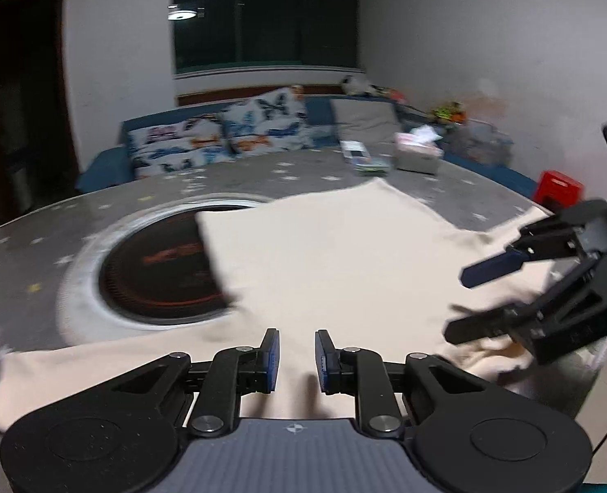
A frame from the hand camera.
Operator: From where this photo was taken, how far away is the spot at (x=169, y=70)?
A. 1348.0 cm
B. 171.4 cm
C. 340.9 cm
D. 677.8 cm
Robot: B
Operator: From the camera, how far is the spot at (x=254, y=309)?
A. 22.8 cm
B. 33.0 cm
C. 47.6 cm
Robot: A
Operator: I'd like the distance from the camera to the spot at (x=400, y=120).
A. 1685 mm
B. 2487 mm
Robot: B
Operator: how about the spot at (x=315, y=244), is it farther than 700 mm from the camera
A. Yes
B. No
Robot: B
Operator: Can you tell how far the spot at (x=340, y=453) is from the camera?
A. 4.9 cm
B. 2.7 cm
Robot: A
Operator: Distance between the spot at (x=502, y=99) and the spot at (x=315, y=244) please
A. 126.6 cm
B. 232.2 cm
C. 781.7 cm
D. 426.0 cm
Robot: B
